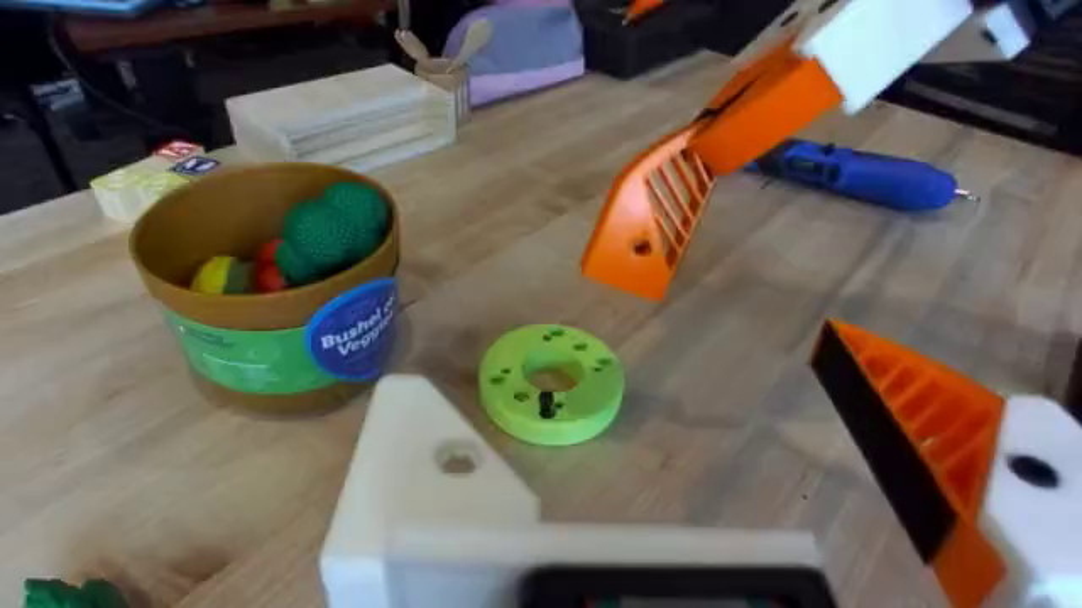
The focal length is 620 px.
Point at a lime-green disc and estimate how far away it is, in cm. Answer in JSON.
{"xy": [562, 416], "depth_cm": 35.6}
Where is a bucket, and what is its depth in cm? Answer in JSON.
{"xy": [242, 331], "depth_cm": 31.1}
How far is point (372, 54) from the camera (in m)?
3.15
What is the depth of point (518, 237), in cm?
53.2
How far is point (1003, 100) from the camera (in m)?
1.48
